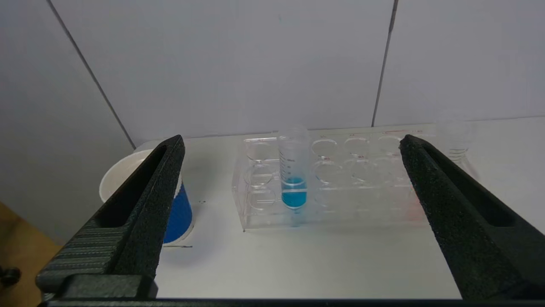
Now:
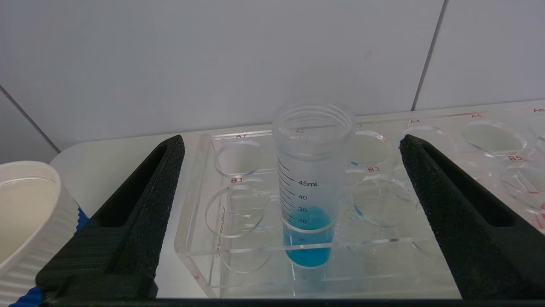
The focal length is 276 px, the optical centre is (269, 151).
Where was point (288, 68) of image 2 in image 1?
[289, 97]
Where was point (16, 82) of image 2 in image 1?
[117, 100]
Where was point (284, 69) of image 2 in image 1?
[287, 97]
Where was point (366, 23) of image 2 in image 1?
[337, 72]
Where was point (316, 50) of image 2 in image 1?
[307, 87]
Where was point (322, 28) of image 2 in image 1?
[310, 74]
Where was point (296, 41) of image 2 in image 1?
[294, 81]
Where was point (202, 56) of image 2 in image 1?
[235, 88]
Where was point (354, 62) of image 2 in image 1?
[332, 94]
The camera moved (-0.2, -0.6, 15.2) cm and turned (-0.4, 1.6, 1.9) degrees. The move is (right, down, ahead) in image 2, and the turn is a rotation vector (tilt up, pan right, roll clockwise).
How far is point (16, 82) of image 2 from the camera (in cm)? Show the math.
Match in image 1: (117, 100)
Lens distortion: small
Corrected for the turn = (117, 100) rotated by (0.4, -1.6, -1.9) degrees = (105, 102)
Disparity in x = 105 - 16 = 89 px
Pixels from centre = 105 - 269 = -164 px
Depth = (focal length × move right - pixels from centre × move ahead) / disparity = (276 × (-0.2) - (-164) × 15.2) / 89 = (-55.2 - (-2492.8)) / 89 = 2437.6 / 89 = 27.4 cm
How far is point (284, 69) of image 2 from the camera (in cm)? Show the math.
Match in image 1: (287, 97)
Lens distortion: small
Corrected for the turn = (287, 97) rotated by (0.4, -1.6, -1.9) degrees = (277, 95)
Disparity in y = 95 - 69 = 26 px
Pixels from centre = 95 - 151 = -56 px
Depth = (focal length × move down - pixels from centre × move ahead) / disparity = (276 × (-0.6) - (-56) × 15.2) / 26 = (-165.6 - (-851.2)) / 26 = 685.6 / 26 = 26.4 cm
